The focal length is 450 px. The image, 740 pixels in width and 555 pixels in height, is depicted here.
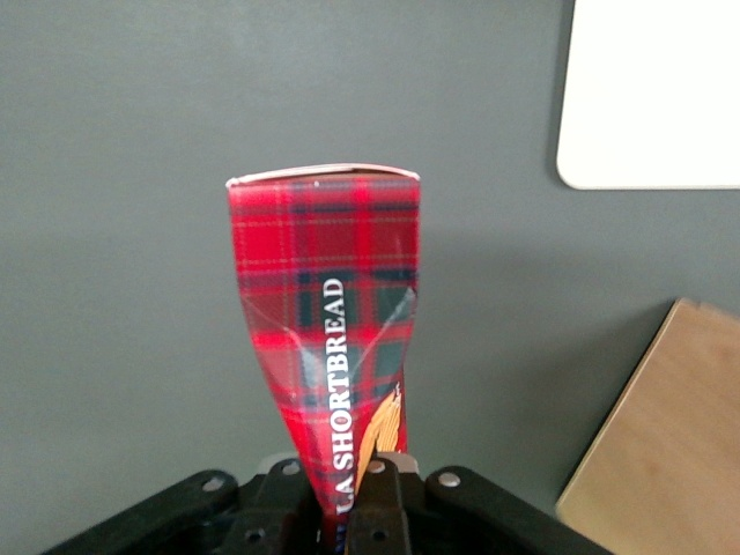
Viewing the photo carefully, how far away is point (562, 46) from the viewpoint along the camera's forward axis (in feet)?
1.55

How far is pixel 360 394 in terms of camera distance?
0.343 feet

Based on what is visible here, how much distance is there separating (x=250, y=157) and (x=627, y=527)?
0.61m

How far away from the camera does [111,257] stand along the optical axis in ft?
1.73

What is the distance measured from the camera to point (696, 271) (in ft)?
1.85

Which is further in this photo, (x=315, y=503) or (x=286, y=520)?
(x=315, y=503)

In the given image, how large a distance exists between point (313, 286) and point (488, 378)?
545mm

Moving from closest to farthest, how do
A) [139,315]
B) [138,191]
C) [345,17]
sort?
[345,17] < [138,191] < [139,315]

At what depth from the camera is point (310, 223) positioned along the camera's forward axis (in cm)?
10.0

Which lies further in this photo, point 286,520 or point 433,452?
point 433,452

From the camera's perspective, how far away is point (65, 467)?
62.0cm

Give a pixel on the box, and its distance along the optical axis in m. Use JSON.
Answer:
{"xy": [328, 335], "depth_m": 0.102}

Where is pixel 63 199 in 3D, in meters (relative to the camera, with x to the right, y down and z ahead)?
(-0.351, -0.095, 0.503)

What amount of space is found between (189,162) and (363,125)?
0.20m

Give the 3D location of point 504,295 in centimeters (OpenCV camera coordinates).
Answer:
(16.5, 1.5, 56.4)

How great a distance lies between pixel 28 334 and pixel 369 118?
0.49 meters

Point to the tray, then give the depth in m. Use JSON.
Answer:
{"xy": [652, 93], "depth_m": 0.491}

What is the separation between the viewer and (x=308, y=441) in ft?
0.34

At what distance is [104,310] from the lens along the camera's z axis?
549 mm
